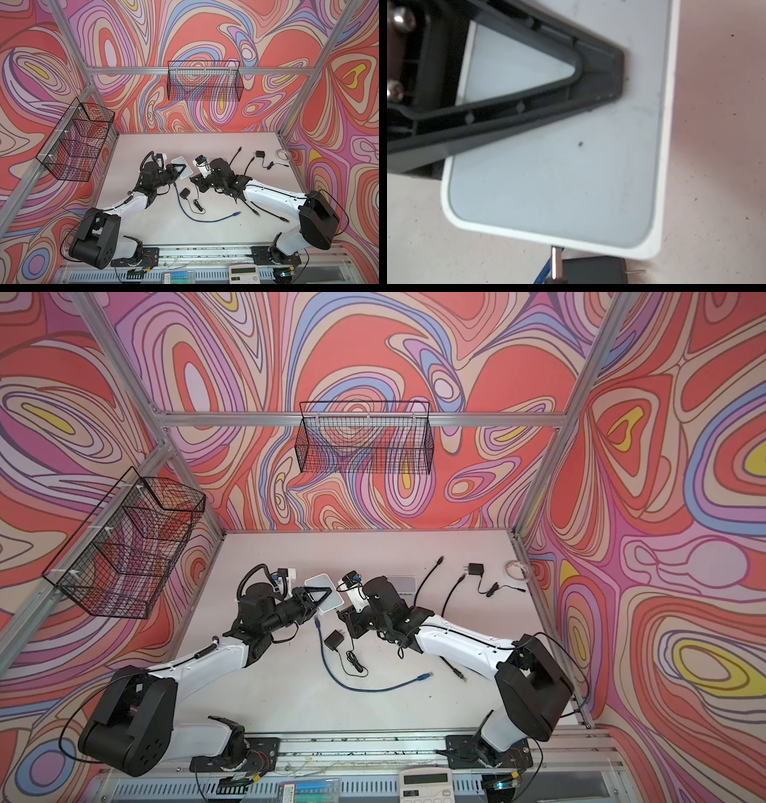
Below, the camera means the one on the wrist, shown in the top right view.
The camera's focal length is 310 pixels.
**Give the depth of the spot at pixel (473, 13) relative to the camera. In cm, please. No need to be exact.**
That's 10 centimetres.

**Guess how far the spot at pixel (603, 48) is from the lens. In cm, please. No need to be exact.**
10 centimetres.

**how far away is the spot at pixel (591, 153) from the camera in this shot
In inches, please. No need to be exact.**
Roughly 4 inches.

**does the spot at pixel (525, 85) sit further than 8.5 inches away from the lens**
no

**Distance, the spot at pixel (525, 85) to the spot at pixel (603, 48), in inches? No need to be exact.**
Just about 1 inch.

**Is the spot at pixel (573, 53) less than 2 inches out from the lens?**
no

